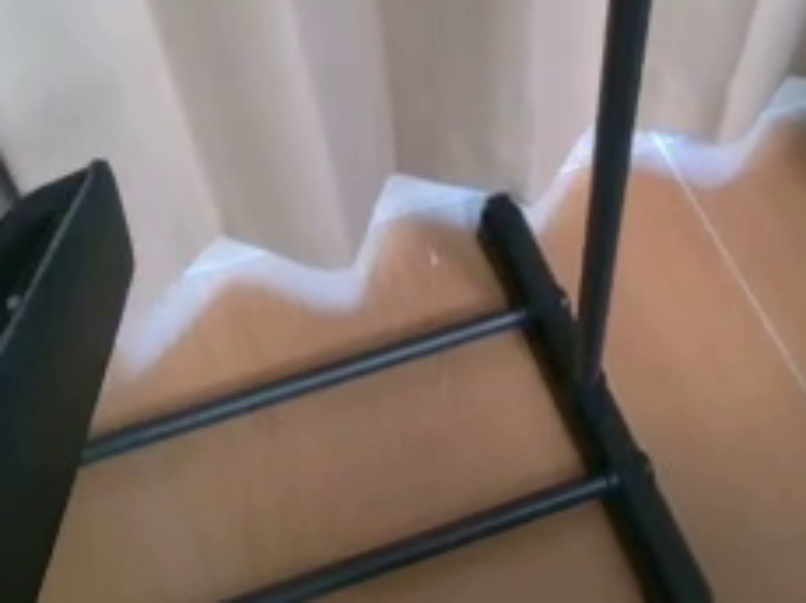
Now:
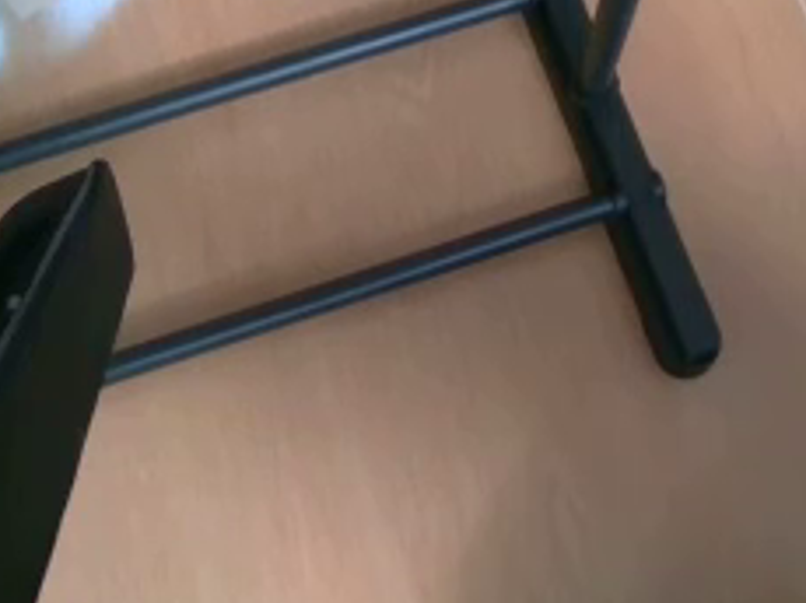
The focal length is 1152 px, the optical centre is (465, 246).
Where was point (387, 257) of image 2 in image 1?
[408, 537]
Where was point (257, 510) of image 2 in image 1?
out of view
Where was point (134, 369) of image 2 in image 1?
out of view
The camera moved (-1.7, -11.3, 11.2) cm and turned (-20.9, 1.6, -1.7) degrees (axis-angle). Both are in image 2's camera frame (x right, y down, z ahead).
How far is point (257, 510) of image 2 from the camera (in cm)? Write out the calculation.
Same point in image 1: out of view, so can't triangulate
Depth ≈ 73.5 cm
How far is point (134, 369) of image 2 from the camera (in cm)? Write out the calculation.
Same point in image 1: out of view, so can't triangulate
Depth ≈ 74.2 cm
